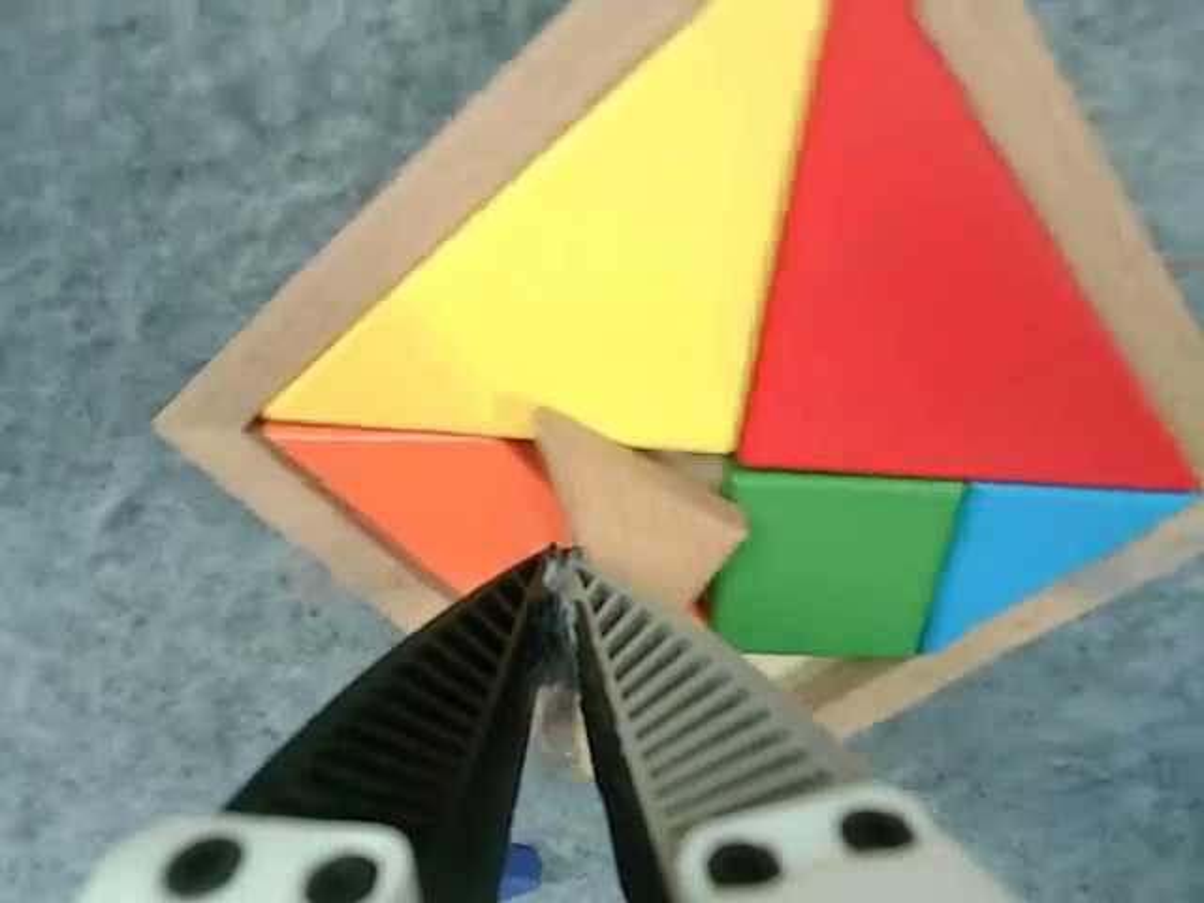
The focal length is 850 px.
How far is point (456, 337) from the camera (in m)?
0.117
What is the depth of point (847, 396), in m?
0.119
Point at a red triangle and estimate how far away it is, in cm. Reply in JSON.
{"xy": [920, 285], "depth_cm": 11.1}
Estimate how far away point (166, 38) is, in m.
0.108
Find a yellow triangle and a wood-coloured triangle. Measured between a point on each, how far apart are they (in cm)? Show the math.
Yellow triangle: at (602, 245), depth ≈ 11.0 cm
Wood-coloured triangle: at (631, 499), depth ≈ 12.4 cm
Difference in the image plane ≈ 3.4 cm
Depth difference = 12.4 - 11.0 = 1.4 cm
Distance = √(difference in the image plane² + depth difference²) = √(3.4² + 1.4²) = 3.7 cm
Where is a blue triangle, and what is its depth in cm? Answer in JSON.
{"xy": [1026, 555], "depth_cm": 13.2}
